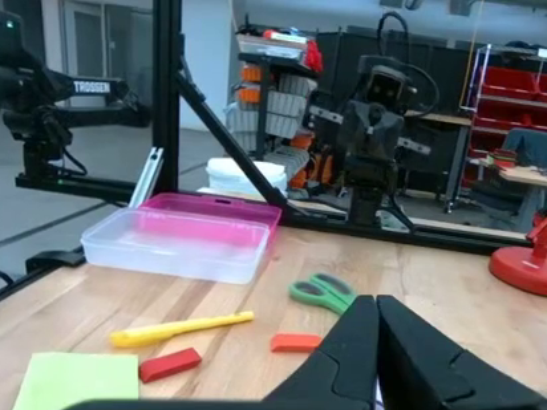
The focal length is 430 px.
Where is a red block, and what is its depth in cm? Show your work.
Position in the image: (159, 368)
Opposite edges: (140, 373), (198, 355)
Size in the image = sqrt((198 - 140)^2 + (373 - 355)^2) = 61 px
Real size ≈ 4.8 cm
Depth = focal length * real size / size in the image = 430 * 4.8 / 61 = 33.8 cm
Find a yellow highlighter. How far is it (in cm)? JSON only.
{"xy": [141, 336], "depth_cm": 38.8}
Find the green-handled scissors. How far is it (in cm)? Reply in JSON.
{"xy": [324, 291], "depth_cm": 51.7}
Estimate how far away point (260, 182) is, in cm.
74.2
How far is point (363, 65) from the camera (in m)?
0.613
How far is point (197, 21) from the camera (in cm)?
372.3
